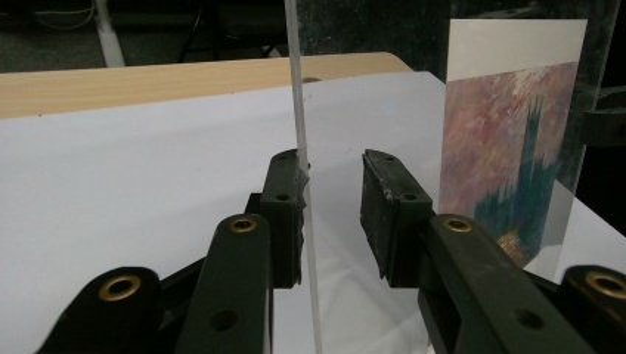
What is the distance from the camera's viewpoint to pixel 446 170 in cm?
14.4

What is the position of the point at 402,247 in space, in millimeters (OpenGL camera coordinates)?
(23, -18, -83)

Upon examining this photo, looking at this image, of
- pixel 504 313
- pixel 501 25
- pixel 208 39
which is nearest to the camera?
pixel 504 313

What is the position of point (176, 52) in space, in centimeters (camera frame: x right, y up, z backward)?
(-64.7, 59.1, -150.7)

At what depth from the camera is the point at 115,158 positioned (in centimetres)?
30.3

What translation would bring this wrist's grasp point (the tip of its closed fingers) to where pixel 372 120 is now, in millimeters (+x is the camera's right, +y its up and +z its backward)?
(11, 22, -2)

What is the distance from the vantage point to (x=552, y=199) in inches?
8.35

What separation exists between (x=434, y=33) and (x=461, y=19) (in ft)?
0.06

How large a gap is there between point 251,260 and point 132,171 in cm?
28.3

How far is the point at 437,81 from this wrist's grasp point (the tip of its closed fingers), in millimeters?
60

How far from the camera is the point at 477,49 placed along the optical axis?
0.459ft

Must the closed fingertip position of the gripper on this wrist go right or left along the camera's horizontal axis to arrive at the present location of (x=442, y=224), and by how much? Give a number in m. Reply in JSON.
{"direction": "right", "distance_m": 0.021}

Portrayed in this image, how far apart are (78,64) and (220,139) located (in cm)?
131.1

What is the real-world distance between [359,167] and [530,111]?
0.13 meters

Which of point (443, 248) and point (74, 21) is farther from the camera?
point (74, 21)

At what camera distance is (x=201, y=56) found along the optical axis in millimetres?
1451

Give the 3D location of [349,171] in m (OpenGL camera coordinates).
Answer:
(0.012, 0.002, -0.109)

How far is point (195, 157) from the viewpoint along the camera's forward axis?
331 millimetres

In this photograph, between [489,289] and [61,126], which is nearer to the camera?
[489,289]

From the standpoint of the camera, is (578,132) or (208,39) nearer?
(578,132)

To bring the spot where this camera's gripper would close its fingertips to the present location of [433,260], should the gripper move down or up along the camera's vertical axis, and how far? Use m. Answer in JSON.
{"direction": "down", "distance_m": 0.017}

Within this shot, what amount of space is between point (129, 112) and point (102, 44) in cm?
131.3

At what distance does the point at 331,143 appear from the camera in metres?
0.10

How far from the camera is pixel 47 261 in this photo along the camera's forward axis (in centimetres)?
23.2

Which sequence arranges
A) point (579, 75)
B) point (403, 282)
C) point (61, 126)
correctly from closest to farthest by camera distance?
1. point (403, 282)
2. point (579, 75)
3. point (61, 126)

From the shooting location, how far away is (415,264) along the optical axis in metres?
0.08

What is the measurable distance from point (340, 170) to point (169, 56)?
5.300ft
